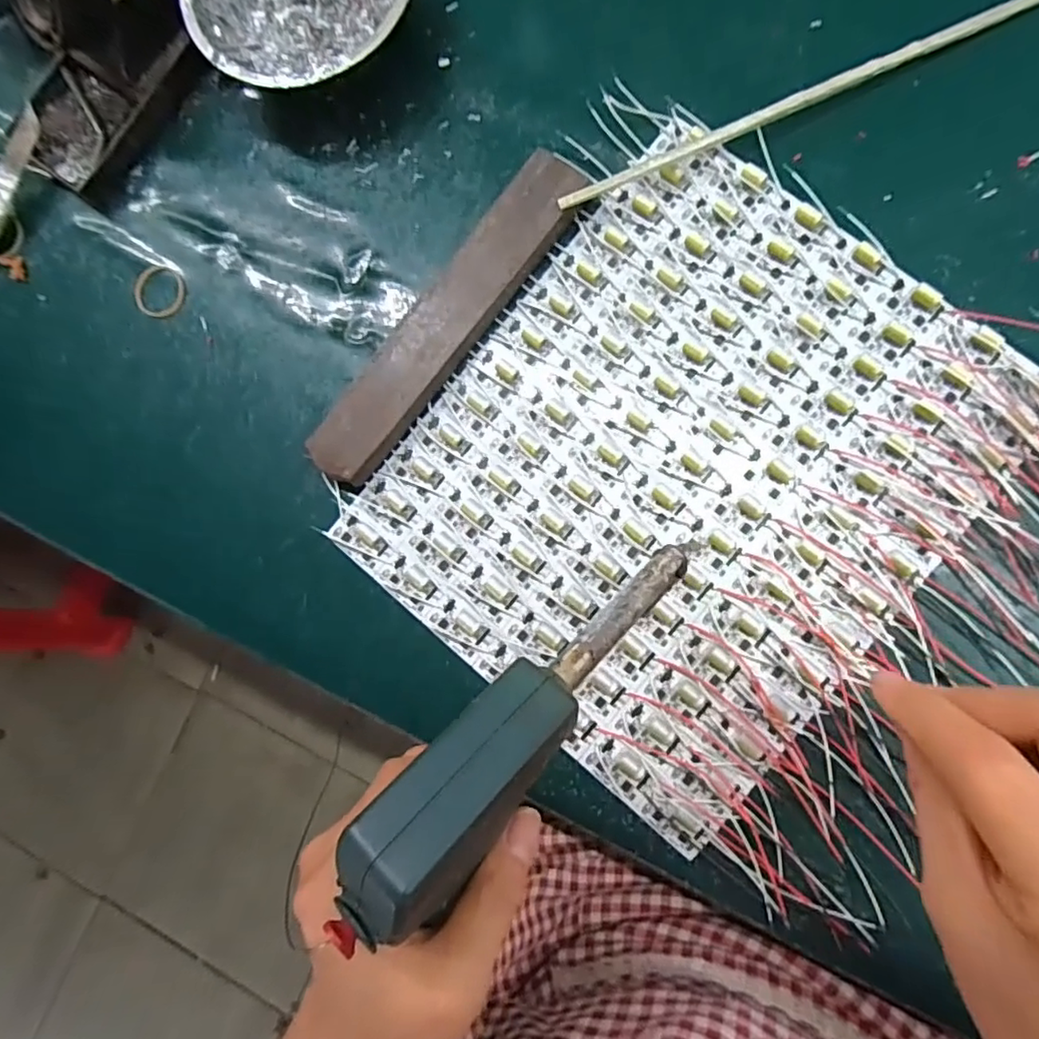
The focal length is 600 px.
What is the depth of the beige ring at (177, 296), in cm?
34.5
